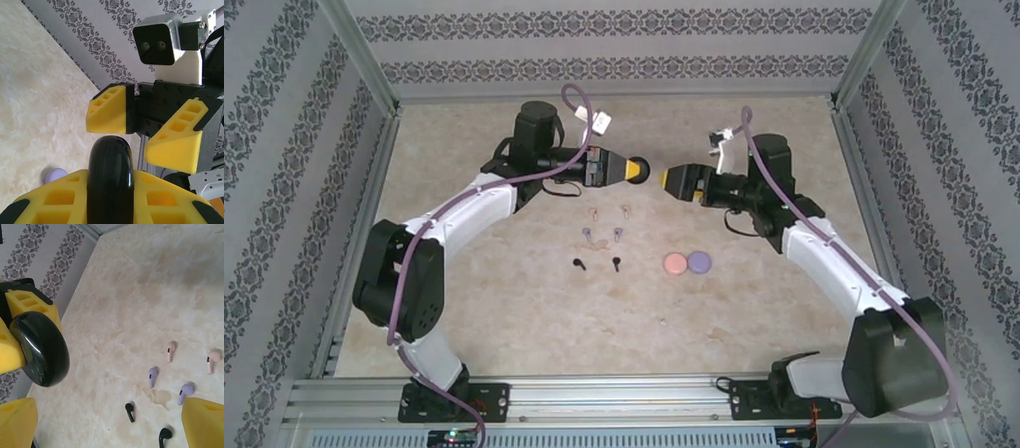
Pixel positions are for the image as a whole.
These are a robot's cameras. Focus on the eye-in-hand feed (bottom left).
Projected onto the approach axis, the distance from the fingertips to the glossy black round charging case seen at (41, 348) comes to 2.5 cm.
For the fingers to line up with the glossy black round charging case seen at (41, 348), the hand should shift 3.6 cm left.
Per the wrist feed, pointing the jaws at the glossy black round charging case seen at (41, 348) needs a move up.
